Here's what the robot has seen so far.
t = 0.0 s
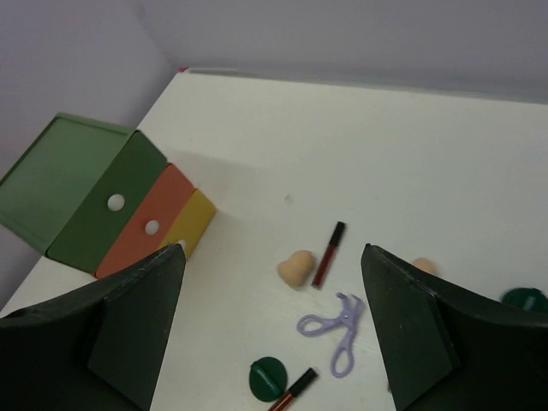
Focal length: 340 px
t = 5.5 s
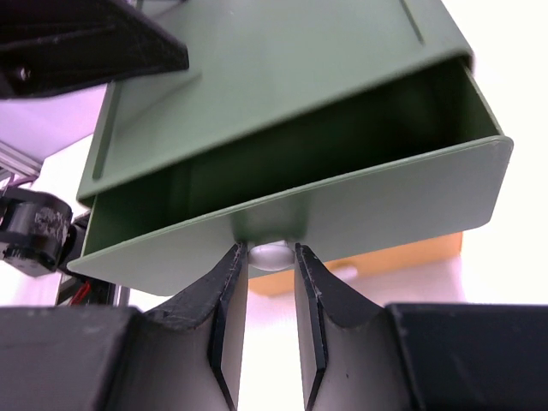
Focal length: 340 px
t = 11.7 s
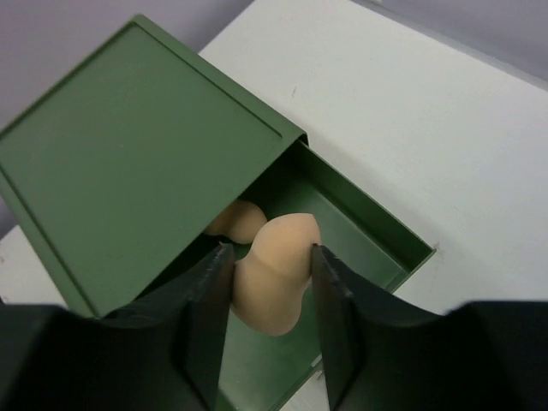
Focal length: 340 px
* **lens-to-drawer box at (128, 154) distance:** 9.5 in
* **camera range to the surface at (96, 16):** 18.3 in
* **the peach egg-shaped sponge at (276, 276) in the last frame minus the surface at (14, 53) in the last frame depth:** -11.1 in
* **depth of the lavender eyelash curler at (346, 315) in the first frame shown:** 17.1 in
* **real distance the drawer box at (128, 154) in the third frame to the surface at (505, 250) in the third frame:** 15.6 in
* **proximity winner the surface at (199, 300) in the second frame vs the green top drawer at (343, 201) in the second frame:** the surface at (199, 300) in the second frame
